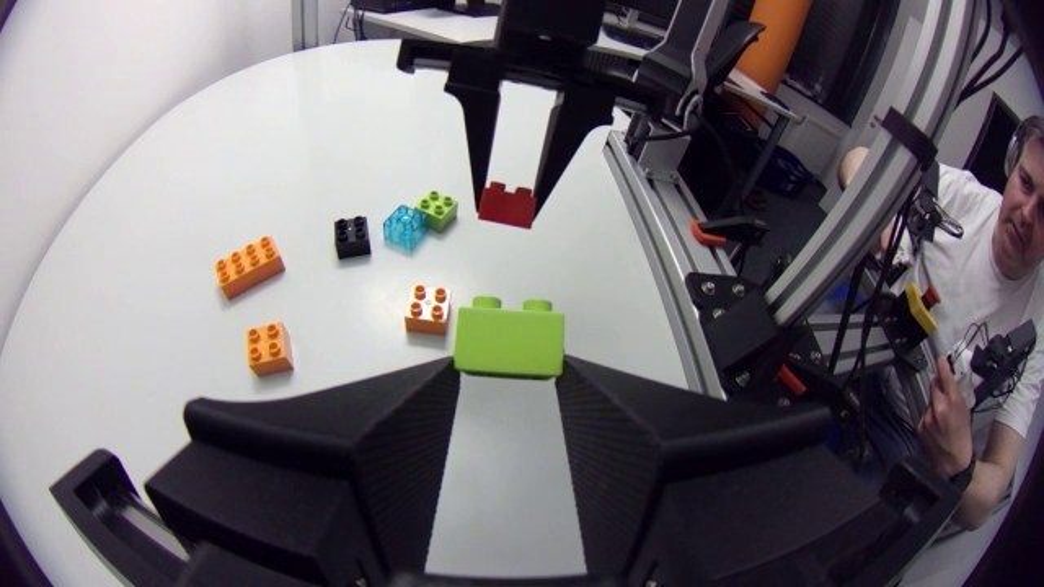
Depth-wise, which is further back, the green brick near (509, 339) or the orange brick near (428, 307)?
The orange brick.
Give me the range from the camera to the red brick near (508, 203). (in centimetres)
21.0cm.
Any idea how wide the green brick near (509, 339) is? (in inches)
0.8in.
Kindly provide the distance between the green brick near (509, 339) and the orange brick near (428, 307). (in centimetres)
17.3cm.
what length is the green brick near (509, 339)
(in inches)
1.3in.
